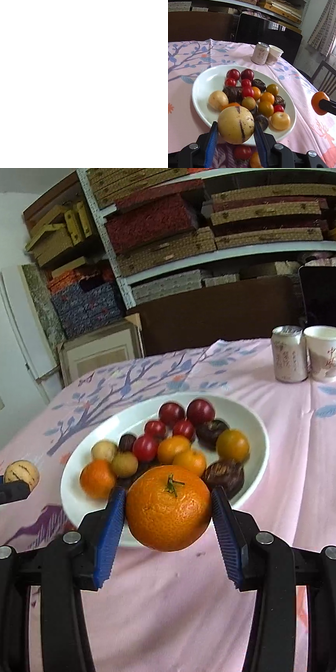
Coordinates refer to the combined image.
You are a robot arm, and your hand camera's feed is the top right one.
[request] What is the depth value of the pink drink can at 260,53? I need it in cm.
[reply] About 48.0 centimeters.
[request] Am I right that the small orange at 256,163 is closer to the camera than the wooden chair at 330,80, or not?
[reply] Yes.
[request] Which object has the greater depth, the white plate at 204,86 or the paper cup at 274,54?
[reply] The paper cup.
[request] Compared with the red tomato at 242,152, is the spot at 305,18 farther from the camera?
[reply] Yes.
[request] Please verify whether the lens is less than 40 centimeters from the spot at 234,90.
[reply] Yes.
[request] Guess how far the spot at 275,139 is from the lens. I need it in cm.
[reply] About 19.2 centimeters.
